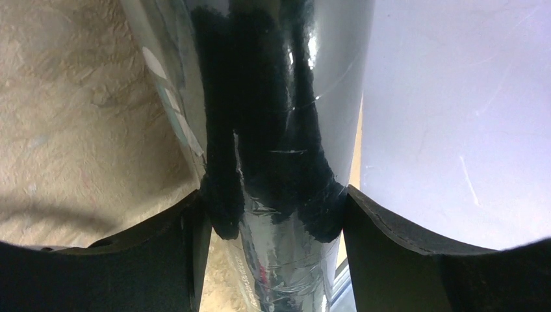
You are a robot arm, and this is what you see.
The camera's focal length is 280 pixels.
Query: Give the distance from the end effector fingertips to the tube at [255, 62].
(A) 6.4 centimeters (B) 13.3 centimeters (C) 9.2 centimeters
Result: C
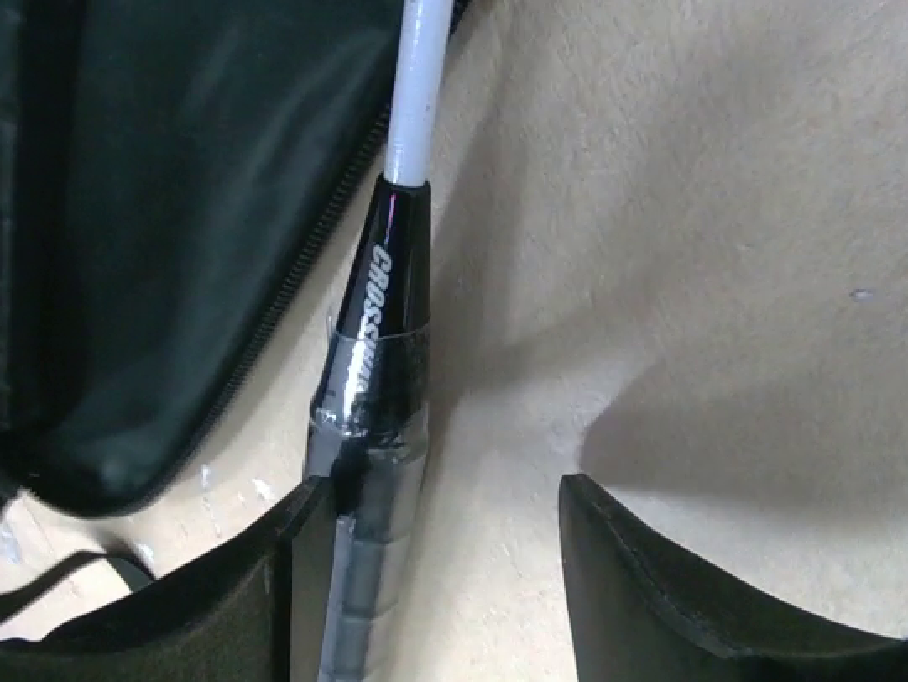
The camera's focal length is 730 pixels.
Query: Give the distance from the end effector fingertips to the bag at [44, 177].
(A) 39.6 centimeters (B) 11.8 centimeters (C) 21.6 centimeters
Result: B
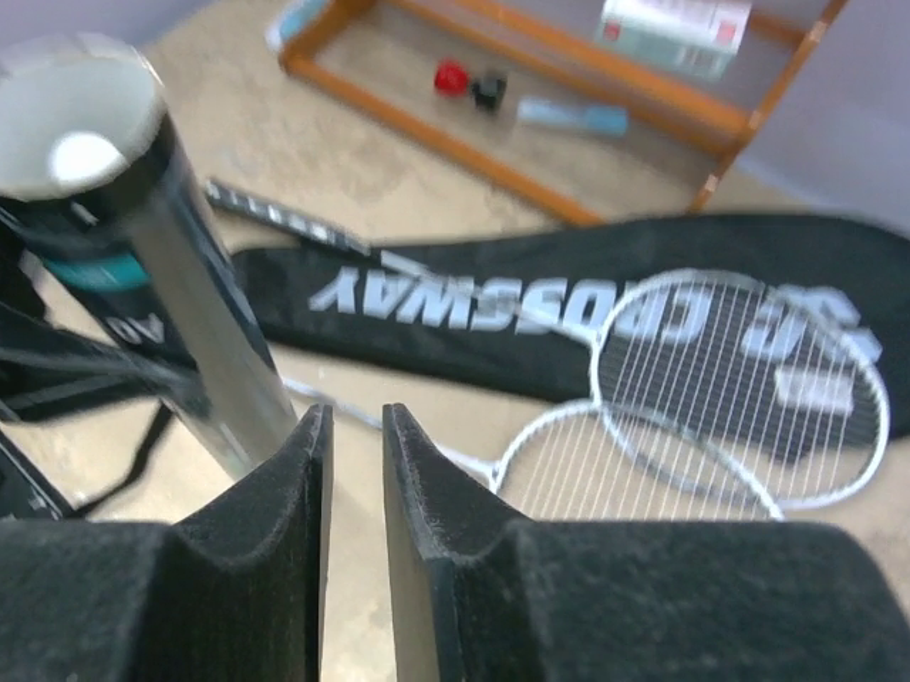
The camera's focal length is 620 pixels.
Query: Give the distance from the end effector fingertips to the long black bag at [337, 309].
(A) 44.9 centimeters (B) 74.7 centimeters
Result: A
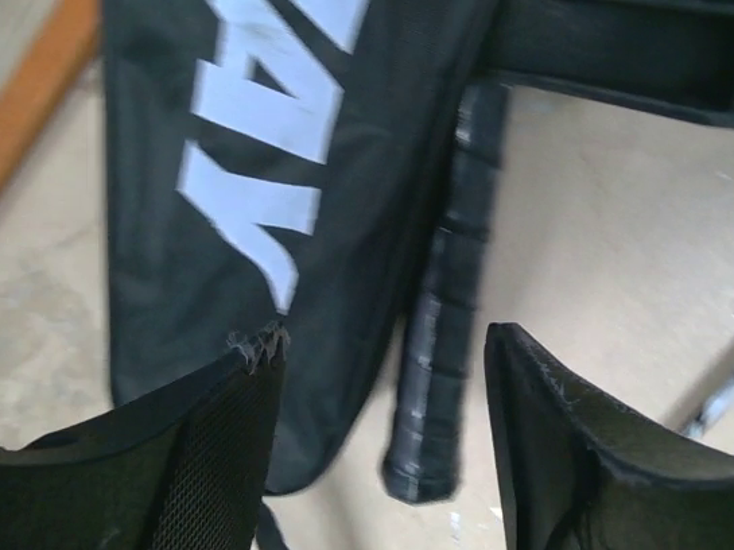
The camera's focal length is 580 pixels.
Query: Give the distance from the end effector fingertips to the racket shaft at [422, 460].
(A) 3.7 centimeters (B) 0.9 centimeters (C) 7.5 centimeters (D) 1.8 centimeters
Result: C
